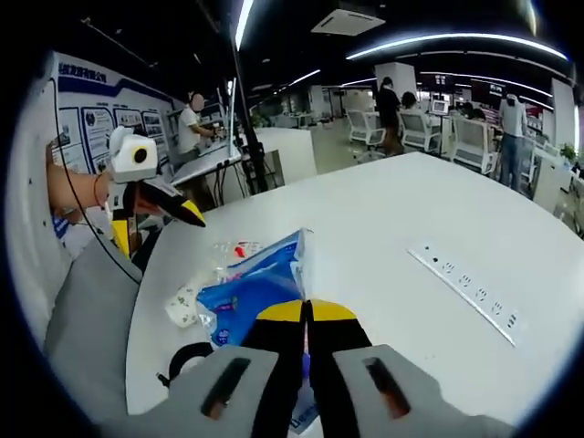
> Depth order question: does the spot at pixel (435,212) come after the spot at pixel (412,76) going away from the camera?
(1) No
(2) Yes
(1) No
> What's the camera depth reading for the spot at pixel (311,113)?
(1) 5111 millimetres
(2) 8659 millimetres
(1) 5111 millimetres
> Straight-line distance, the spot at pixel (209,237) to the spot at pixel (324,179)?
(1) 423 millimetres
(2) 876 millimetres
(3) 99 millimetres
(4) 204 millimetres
(1) 423 millimetres
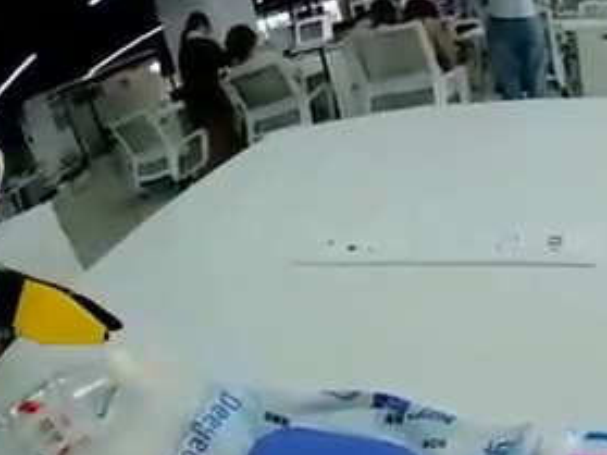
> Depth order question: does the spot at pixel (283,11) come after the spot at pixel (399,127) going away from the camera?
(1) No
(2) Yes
(2) Yes
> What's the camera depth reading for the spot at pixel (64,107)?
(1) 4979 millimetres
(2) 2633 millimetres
(1) 4979 millimetres
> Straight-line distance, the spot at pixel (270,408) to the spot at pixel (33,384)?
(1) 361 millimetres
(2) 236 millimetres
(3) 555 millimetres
(1) 361 millimetres
